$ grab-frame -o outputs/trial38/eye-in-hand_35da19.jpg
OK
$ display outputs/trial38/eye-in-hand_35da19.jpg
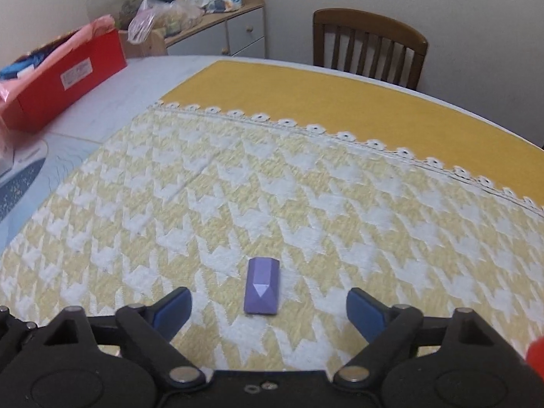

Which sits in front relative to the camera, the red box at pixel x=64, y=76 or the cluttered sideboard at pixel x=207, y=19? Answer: the red box
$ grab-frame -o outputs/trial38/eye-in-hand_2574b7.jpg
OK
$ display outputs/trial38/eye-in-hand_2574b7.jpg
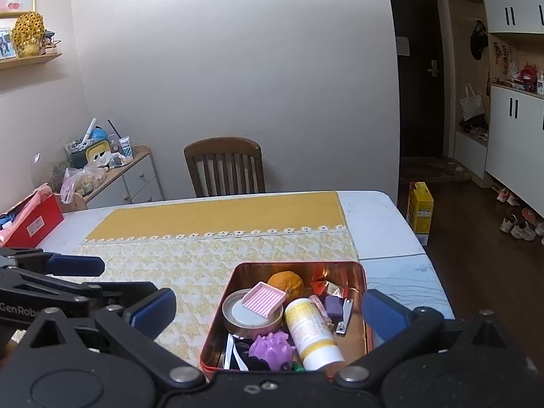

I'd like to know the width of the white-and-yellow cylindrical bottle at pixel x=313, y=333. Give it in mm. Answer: 43 mm
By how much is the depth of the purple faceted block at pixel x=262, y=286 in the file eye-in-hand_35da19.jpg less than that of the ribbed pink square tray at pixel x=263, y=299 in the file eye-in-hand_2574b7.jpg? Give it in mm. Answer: 176 mm
